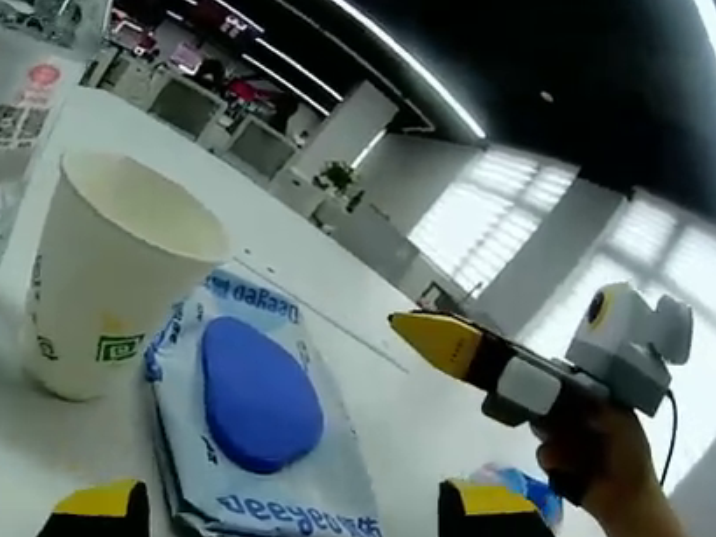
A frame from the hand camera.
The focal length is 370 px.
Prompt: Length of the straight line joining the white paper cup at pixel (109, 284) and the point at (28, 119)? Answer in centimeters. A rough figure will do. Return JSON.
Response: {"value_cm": 6}

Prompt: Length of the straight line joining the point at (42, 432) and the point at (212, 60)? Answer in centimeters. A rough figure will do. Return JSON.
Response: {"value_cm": 275}

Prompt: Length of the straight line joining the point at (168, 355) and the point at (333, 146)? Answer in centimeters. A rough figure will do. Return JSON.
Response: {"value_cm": 615}

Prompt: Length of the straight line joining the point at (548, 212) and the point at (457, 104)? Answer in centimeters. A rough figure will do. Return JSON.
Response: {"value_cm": 181}

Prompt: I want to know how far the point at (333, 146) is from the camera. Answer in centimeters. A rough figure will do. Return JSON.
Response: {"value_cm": 595}

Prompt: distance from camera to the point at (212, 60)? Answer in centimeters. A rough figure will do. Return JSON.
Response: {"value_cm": 219}

